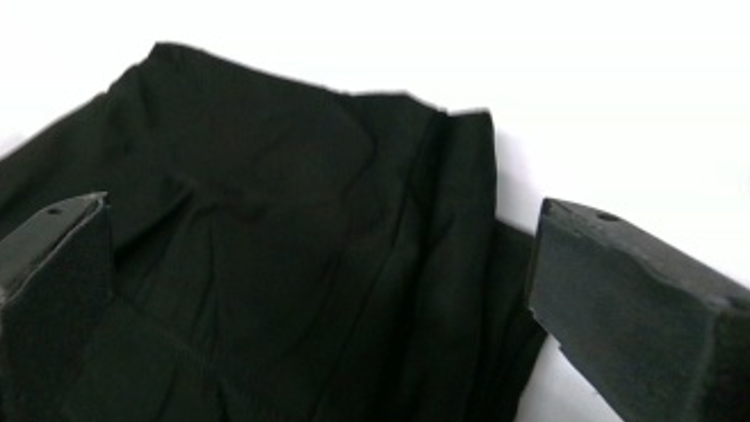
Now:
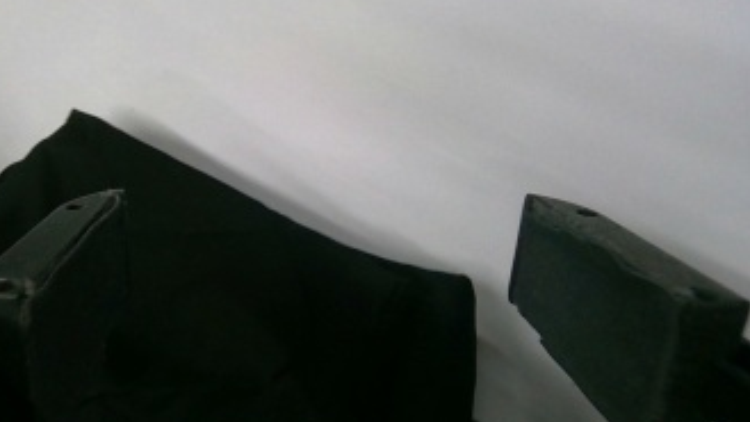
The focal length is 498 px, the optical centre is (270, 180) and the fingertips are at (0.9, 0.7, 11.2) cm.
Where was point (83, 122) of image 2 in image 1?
[168, 50]
